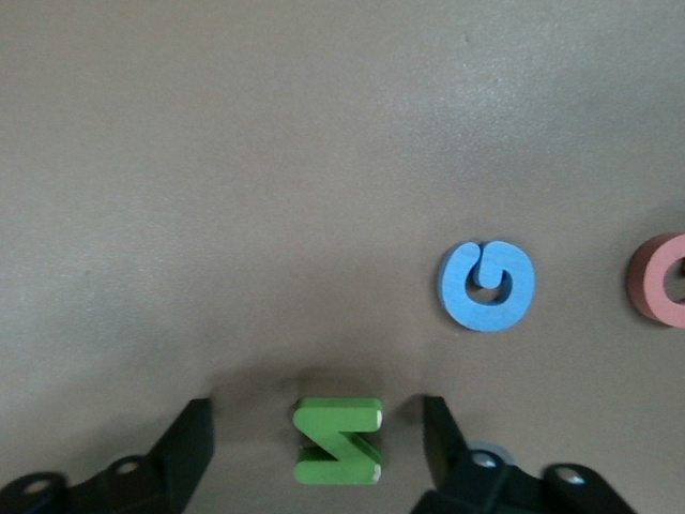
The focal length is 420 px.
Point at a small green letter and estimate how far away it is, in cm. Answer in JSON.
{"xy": [344, 459], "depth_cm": 15.0}
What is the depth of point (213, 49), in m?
0.140
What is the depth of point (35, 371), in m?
0.155
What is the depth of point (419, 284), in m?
0.148
